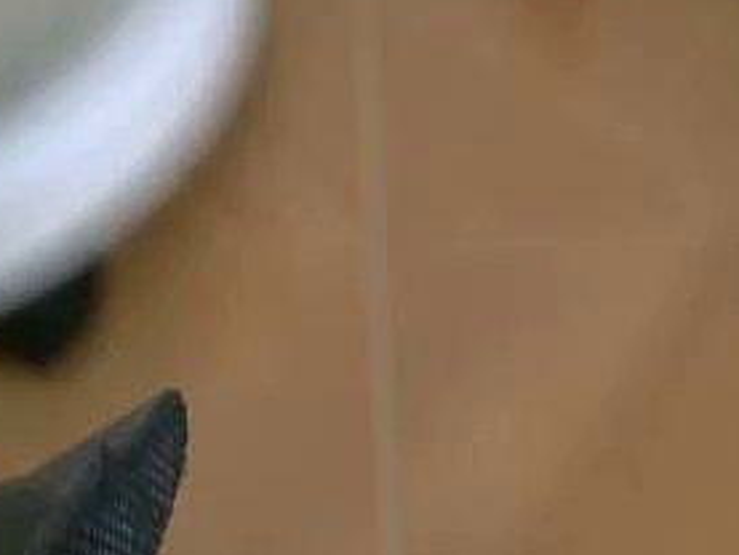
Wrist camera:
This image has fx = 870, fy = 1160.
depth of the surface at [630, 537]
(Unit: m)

Approx. 0.363 m

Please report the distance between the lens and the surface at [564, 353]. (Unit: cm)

Approx. 41.2 cm

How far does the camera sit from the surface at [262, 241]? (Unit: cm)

Approx. 45.8 cm

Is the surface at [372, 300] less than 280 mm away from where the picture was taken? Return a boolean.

False

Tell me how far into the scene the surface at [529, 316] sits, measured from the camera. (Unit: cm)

Approx. 42.4 cm

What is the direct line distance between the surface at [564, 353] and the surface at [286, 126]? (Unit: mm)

Approx. 187 mm

